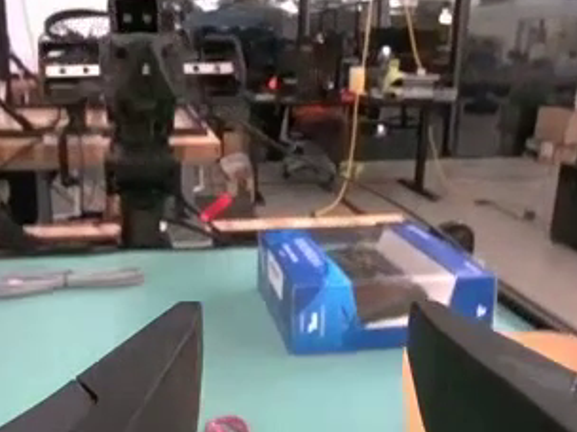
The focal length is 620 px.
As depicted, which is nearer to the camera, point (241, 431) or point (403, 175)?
point (241, 431)

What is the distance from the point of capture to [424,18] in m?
4.676

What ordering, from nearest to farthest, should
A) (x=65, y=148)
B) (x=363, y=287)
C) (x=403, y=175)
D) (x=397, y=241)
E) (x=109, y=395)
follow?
(x=109, y=395)
(x=363, y=287)
(x=397, y=241)
(x=65, y=148)
(x=403, y=175)

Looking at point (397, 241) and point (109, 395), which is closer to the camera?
point (109, 395)

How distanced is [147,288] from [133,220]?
138mm

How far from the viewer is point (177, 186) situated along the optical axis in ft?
2.493

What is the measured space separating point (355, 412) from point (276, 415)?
0.190 feet

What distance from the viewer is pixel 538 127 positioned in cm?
501.1

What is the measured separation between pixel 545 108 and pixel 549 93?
12.0 cm

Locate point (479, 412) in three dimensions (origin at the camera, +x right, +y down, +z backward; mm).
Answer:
(24, 25, -80)

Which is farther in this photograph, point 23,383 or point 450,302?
point 450,302

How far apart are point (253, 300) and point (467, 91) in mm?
4643

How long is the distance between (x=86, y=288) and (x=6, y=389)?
7.54 inches

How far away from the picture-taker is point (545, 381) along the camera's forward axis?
0.073 metres

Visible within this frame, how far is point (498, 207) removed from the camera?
13.122 ft

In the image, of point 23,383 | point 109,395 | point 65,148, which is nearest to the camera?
point 109,395

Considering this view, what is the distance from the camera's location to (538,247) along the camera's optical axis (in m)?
3.275

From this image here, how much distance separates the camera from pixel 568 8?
4826 mm

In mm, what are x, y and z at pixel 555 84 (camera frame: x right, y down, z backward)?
(2097, -1038, -4943)

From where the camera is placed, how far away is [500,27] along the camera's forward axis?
4812mm

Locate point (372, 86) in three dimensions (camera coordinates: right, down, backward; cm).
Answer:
(52.8, -81.9, -392.9)

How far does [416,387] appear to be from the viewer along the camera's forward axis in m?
0.102

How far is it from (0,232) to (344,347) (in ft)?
1.437
